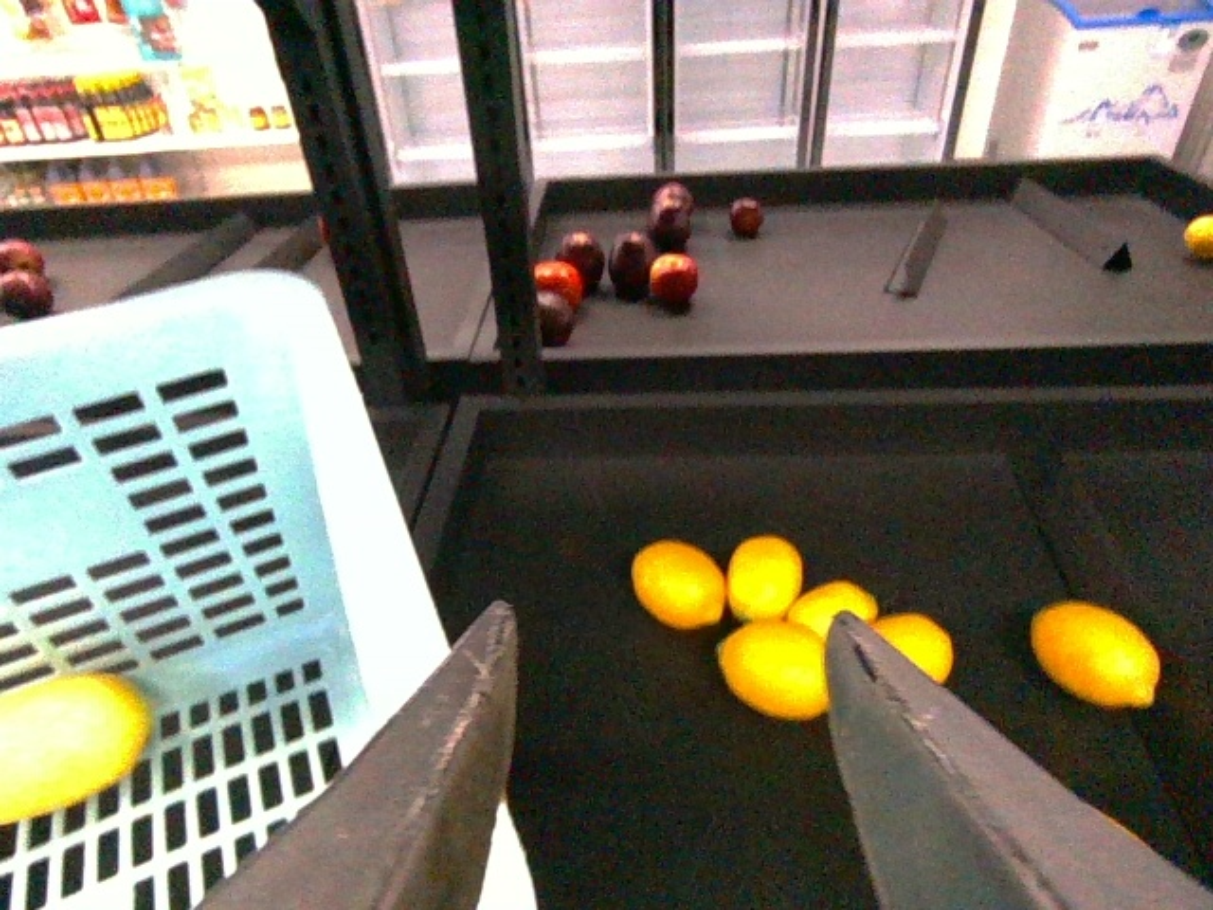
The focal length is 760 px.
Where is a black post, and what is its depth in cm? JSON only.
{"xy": [317, 38], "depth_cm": 65.5}
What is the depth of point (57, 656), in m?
0.336
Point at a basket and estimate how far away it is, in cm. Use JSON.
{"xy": [203, 539], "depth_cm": 33.6}
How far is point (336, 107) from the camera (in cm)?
69.0
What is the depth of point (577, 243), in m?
1.190
